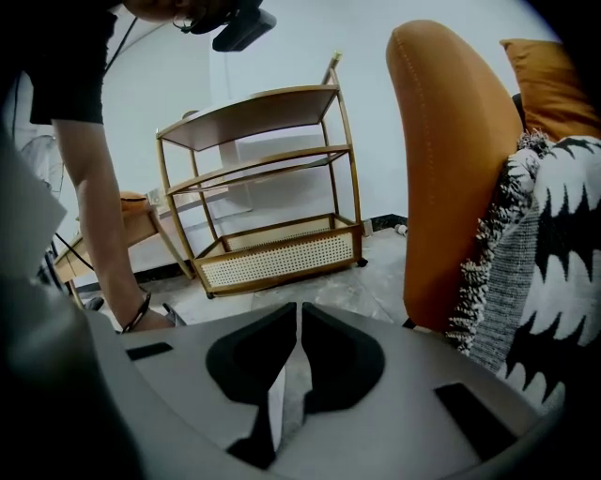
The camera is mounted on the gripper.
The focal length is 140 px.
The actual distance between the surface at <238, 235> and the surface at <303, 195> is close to 0.410 meters.
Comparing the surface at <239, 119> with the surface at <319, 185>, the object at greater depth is the surface at <319, 185>.
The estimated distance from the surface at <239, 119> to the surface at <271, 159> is 0.255 meters.
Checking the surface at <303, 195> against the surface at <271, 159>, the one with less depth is the surface at <271, 159>.
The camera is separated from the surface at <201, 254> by 0.511 meters.
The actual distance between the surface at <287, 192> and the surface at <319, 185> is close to 0.176 meters.
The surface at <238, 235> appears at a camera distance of 0.732 meters.
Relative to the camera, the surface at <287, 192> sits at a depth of 0.723 meters.
